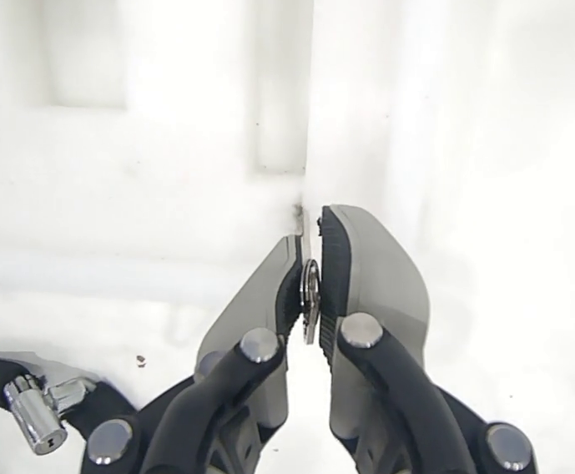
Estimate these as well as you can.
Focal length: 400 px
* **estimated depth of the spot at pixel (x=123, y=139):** 6.6 in
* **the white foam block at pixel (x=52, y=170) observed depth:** 6.9 in
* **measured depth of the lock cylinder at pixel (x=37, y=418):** 9.1 in
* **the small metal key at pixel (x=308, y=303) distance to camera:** 4.6 in
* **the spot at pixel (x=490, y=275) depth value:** 7.7 in
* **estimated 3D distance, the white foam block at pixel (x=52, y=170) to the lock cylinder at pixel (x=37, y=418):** 5.9 in
